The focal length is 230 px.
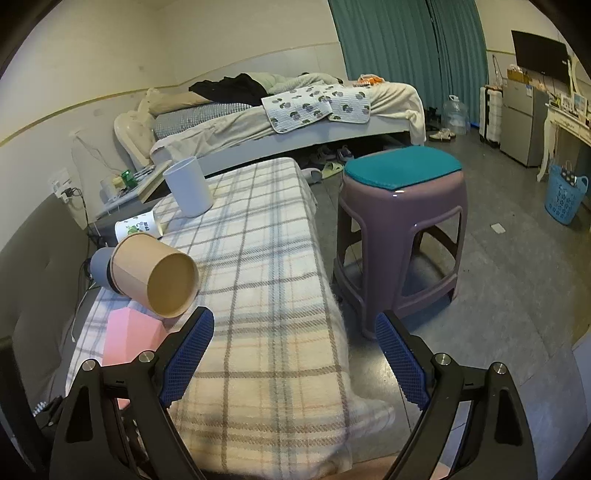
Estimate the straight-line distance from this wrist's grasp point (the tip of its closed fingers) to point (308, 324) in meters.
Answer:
0.067

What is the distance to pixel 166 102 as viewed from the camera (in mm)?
1357

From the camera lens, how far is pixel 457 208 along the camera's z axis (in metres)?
0.430

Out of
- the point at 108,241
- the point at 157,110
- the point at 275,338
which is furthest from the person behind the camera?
the point at 157,110

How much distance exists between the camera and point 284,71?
2.148 metres

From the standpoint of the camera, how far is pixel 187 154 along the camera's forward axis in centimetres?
132.5

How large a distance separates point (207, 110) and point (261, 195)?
140.2cm

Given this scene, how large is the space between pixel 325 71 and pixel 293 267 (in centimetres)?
295.8

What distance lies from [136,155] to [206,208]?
138.8 cm

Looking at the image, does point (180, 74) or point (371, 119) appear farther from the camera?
point (180, 74)

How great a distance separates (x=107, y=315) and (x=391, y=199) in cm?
53.8

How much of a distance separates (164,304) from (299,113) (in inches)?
53.89

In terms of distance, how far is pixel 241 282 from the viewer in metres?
0.246

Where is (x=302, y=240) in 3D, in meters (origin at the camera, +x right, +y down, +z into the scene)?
(0.009, -0.009, 0.275)

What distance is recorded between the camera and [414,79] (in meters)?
2.204

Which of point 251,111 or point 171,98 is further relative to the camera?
point 171,98

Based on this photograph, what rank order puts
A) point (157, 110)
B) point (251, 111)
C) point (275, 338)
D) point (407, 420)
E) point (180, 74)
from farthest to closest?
point (180, 74)
point (157, 110)
point (251, 111)
point (407, 420)
point (275, 338)

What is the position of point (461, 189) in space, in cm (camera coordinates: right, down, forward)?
(39.0, -13.7, 41.8)

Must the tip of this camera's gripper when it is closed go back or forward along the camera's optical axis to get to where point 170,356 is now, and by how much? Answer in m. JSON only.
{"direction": "back", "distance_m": 0.061}

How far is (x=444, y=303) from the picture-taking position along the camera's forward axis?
0.661m

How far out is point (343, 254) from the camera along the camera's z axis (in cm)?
74.3

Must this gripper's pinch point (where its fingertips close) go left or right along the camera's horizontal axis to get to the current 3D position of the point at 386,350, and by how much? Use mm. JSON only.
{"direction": "right", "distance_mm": 41}

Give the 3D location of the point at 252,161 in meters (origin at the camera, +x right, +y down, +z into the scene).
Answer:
(-0.284, -0.577, 1.426)

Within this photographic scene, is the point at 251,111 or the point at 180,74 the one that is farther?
the point at 180,74

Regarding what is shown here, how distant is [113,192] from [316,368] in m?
1.430

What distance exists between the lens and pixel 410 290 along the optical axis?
731mm

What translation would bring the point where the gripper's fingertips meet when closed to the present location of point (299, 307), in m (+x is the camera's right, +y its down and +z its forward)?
(0.003, 0.018, 0.076)
